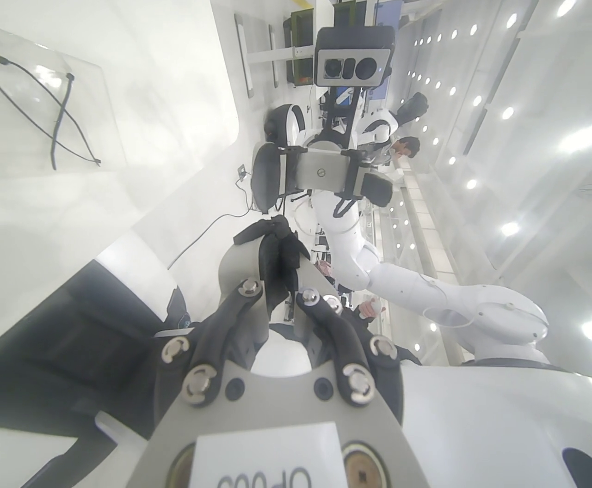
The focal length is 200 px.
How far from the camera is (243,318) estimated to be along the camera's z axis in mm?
84

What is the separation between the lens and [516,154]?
138.26 inches

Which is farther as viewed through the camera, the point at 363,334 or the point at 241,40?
the point at 241,40

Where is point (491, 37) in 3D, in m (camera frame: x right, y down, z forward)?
(4.029, -3.984, 4.006)

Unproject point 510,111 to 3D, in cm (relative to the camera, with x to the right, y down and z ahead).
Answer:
(400.5, -233.1, 365.8)

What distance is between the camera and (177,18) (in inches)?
12.16

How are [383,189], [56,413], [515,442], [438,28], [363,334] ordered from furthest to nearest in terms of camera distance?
[438,28] → [56,413] → [515,442] → [383,189] → [363,334]

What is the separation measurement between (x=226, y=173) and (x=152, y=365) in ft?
4.664

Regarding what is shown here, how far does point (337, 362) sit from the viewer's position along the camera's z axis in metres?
0.064

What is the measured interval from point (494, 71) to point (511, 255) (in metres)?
3.565

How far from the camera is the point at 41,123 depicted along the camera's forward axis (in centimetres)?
18.6

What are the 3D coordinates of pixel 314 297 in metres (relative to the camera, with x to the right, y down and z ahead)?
(0.013, 0.025, 0.091)

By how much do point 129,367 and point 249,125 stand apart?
6.426ft

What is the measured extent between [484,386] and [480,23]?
715.9 centimetres

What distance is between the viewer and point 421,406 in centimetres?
26.5

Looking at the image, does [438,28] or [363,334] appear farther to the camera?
[438,28]

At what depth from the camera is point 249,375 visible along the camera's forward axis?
0.198 feet

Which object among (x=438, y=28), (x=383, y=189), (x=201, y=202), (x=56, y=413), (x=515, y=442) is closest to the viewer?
(x=383, y=189)

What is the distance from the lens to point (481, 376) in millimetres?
285

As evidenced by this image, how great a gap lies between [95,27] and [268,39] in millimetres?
2460

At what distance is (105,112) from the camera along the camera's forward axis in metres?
0.233

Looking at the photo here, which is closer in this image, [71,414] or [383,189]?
[383,189]

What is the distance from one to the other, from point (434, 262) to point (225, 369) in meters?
5.690
